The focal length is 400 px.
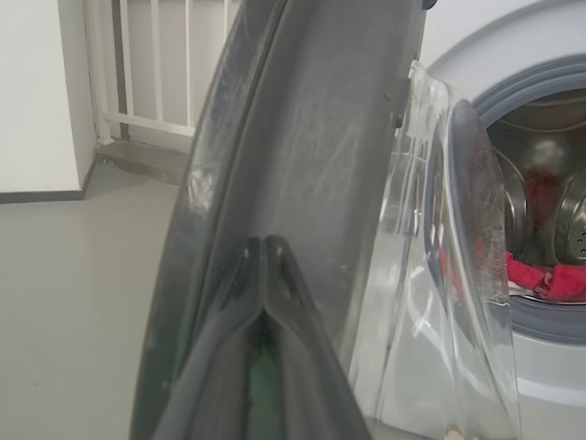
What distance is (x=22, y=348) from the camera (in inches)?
30.41

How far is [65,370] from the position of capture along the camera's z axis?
29.05 inches

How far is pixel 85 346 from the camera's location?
79.8 centimetres

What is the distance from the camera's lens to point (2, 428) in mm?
616

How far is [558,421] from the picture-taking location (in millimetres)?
528

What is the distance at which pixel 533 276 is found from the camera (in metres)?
0.561

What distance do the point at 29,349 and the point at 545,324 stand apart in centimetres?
89.4

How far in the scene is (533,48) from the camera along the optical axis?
406mm

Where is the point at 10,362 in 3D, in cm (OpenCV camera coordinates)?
(-54.5, 28.0, 73.7)

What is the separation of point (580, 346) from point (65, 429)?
752 mm

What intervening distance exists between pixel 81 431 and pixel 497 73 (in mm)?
782

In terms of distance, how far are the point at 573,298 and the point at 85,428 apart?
75.0cm

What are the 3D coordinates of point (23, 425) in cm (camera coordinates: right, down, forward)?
(-43.9, 33.7, 62.8)

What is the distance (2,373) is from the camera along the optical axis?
2.335 ft

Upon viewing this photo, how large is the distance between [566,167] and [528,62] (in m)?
0.411

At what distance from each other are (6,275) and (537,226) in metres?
1.255

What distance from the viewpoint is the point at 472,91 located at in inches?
17.58

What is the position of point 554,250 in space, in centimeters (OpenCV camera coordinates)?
(50.5, 5.8, 79.4)
